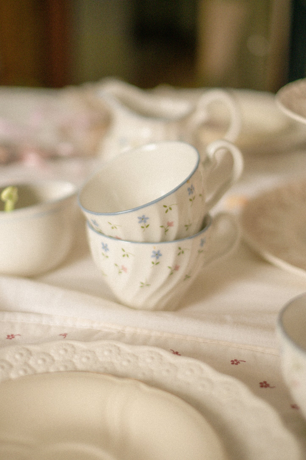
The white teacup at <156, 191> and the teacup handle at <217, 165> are 56 millimetres apart.
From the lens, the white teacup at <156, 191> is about 456 millimetres away.
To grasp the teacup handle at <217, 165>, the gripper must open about 26 millimetres.
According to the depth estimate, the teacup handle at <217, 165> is 422 millimetres from the camera.
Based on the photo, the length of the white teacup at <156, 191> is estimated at 111 millimetres.
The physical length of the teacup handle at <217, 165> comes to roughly 48 millimetres.
